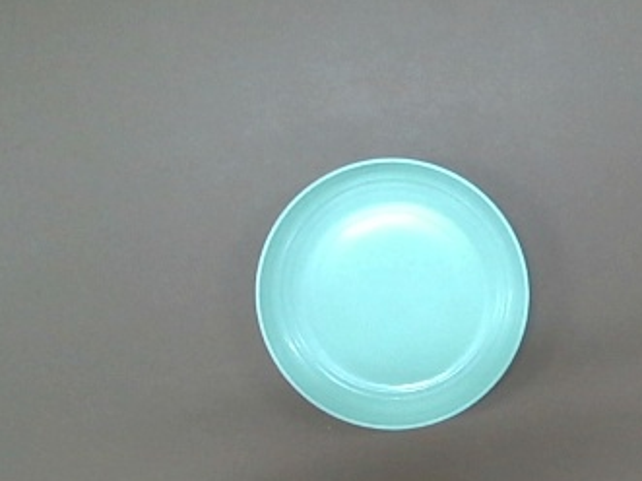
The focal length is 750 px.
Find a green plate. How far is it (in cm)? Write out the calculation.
Pixel: (390, 282)
Edges: (256, 294), (528, 294)
Span in the image = 528 − 256 = 272 px
True span ≈ 19.6 cm
Distance = focal length × true span / span in the image = 750 × 19.6 / 272 = 54.0 cm
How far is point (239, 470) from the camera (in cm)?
58.4
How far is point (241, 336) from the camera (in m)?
0.57
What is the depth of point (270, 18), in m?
0.54
